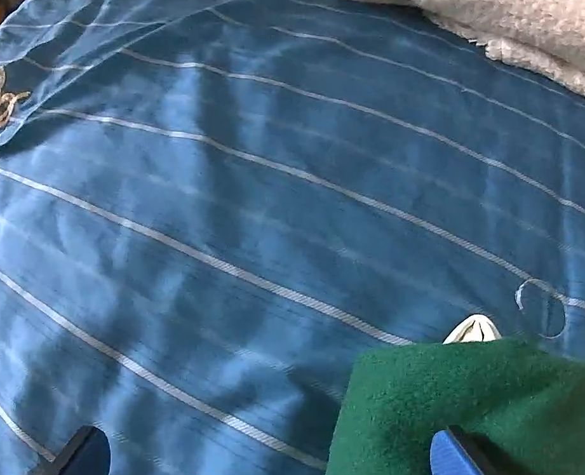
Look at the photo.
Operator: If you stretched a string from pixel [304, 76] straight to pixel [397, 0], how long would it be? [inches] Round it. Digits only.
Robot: 5
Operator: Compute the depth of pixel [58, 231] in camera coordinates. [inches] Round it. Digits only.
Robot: 8
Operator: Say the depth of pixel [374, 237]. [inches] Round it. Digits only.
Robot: 8
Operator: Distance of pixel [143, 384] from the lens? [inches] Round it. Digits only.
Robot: 6
